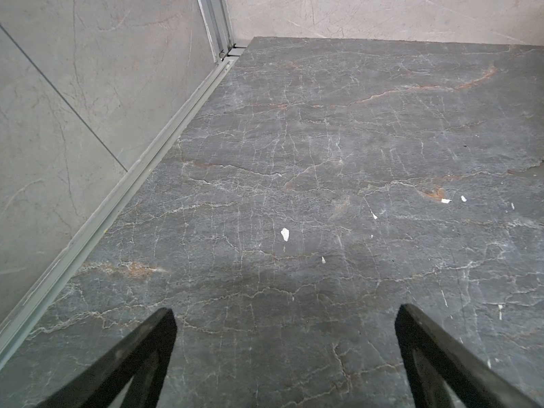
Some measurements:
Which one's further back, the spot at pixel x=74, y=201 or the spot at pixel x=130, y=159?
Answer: I think the spot at pixel x=130, y=159.
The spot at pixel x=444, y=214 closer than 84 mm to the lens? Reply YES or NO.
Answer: NO
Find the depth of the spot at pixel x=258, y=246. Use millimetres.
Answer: 171 mm, roughly.
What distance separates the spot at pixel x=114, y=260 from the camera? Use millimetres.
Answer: It's about 182 mm away.
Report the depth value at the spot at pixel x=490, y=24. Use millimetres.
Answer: Roughly 290 mm from the viewpoint.
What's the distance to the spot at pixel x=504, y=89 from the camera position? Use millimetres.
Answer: Its depth is about 229 mm.
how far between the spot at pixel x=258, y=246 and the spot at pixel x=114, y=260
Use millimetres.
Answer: It's about 110 mm.
